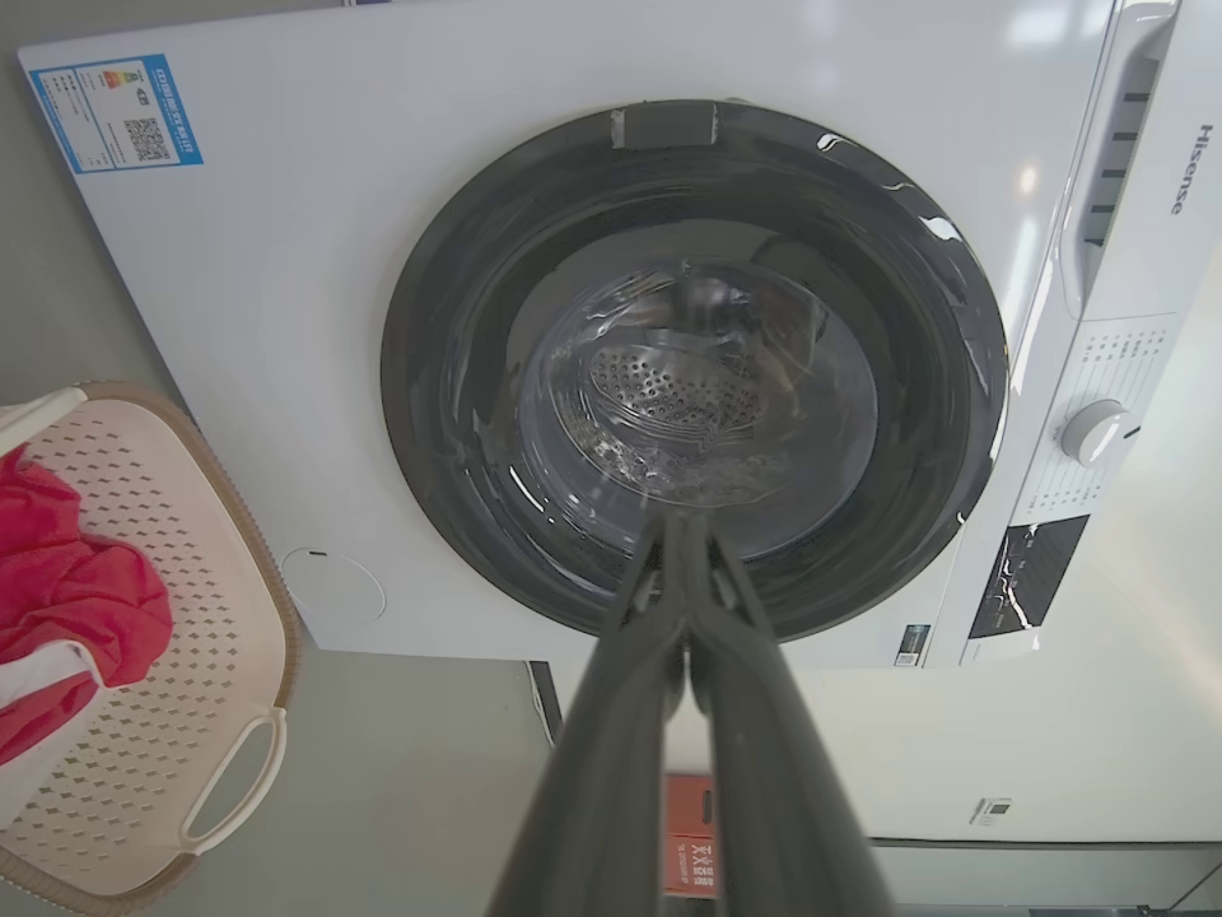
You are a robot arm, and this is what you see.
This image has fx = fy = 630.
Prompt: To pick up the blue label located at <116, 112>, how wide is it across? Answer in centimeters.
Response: 7.4

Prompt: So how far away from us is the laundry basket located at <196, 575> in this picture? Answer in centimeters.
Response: 49.6

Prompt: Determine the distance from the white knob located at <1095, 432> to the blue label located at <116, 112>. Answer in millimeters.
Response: 829

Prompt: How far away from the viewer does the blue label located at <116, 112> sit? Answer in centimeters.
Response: 43.6

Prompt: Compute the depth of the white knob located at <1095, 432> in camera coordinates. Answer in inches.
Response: 22.0

